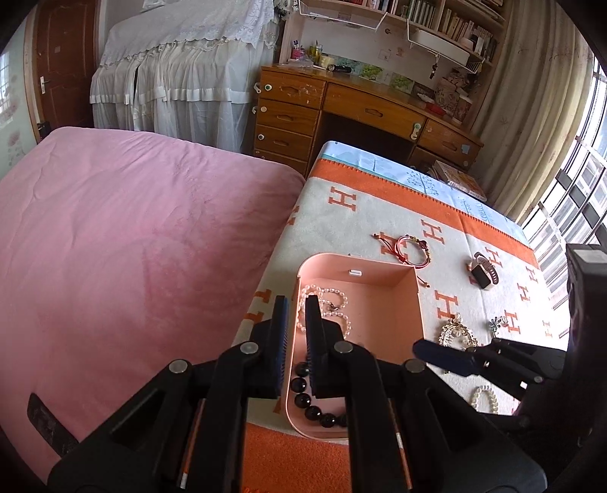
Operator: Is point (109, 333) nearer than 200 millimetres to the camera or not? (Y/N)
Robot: N.
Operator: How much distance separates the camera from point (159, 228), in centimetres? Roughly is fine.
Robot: About 44 centimetres.
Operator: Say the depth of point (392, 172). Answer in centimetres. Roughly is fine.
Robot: About 48 centimetres.
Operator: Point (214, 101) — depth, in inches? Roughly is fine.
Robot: About 40 inches.
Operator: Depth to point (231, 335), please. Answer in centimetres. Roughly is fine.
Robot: About 33 centimetres.
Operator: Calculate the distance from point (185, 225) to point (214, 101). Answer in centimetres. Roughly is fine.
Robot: About 91 centimetres.
